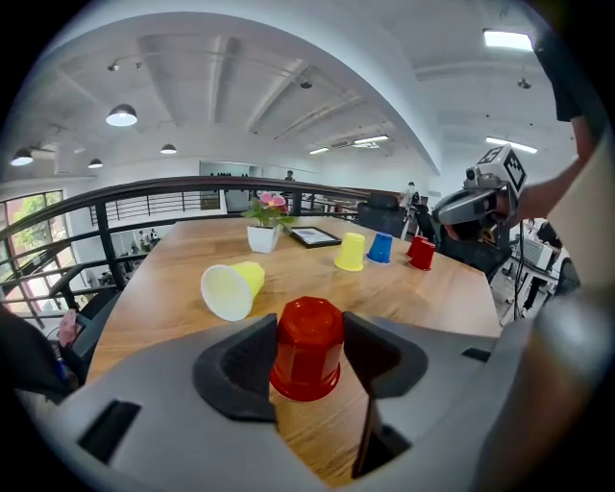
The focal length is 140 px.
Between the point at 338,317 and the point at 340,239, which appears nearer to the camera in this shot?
the point at 338,317

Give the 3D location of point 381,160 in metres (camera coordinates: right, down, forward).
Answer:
(2.526, -2.854, 4.242)

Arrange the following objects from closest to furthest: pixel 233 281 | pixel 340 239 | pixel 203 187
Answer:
pixel 233 281 → pixel 340 239 → pixel 203 187

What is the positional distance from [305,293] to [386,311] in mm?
139

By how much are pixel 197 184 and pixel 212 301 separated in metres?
0.762

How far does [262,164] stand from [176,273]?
604.0cm

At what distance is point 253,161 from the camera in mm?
4937

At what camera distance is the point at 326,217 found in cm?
103.7

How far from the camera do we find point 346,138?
4.188 m

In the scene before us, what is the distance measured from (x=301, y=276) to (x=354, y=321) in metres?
0.217

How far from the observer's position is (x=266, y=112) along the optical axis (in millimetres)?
3317

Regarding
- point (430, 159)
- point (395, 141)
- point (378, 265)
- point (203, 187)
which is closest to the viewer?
point (378, 265)

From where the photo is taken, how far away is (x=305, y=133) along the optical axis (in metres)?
4.497

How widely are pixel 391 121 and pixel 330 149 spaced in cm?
400.3

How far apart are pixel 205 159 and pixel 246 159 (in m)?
1.504

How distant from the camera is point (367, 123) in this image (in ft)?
10.538

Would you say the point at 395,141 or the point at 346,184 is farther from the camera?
the point at 346,184

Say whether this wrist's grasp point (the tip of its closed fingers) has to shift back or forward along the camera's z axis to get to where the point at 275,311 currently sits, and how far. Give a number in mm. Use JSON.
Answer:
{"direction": "forward", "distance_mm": 81}

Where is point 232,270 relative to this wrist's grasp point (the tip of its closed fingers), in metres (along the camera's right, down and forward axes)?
(-0.096, -0.023, 0.047)

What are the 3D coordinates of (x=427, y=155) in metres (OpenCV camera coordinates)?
(2.383, -1.773, 2.113)

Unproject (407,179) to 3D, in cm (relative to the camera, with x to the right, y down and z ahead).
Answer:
(315.2, -203.9, 377.4)

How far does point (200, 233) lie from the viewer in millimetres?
456

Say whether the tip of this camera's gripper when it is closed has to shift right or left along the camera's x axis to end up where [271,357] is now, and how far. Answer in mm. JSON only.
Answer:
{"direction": "left", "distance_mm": 31}

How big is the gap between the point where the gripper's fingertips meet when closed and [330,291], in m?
0.146

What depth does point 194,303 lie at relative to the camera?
0.175m

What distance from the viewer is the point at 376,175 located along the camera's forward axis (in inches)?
176.13

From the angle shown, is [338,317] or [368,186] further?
[368,186]
